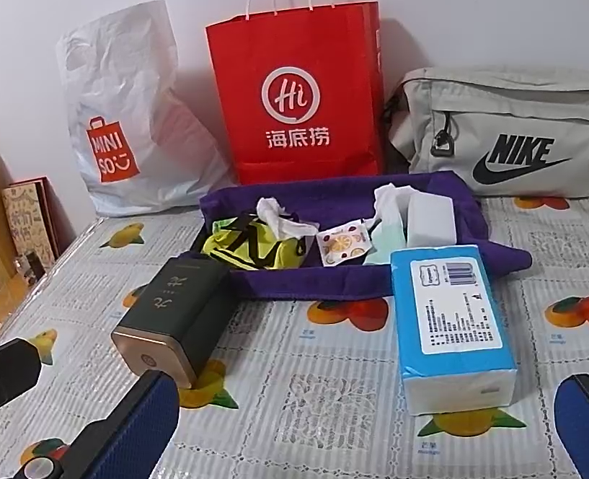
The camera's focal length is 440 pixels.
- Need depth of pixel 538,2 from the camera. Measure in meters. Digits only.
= 0.551
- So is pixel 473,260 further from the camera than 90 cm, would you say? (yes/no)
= no
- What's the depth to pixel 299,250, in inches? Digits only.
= 20.4
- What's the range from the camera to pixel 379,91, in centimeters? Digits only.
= 63.4
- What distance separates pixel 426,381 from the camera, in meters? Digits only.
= 0.306
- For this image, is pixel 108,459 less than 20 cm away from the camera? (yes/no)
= yes
